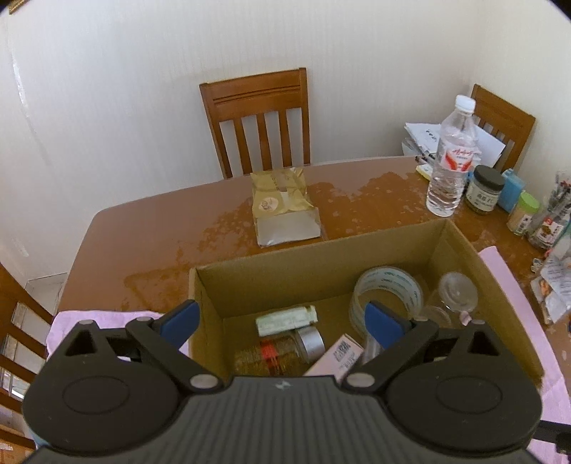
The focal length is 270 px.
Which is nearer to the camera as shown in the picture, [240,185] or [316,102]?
[240,185]

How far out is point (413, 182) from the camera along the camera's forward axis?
0.505m

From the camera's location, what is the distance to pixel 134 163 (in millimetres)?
942

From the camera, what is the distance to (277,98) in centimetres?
86.5

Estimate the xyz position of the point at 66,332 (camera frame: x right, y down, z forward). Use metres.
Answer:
(-0.339, 0.146, 0.293)

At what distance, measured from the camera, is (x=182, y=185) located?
106.6 cm

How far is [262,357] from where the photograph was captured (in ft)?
0.845

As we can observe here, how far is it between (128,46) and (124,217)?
0.676 meters

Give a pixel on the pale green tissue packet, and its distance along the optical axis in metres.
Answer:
(286, 320), 0.264 metres

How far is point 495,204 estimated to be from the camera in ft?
1.456

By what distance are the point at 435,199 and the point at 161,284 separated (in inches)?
18.68

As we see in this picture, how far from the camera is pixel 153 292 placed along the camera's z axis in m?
0.355

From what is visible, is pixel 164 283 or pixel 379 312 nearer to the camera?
pixel 379 312

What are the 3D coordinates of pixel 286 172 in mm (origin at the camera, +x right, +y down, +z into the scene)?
(6, -108, 417)

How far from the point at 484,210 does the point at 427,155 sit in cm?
22.4

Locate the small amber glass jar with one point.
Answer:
(282, 352)

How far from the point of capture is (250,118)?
2.962ft

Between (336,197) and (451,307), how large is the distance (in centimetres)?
30.8

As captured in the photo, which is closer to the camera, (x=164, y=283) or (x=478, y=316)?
(x=478, y=316)
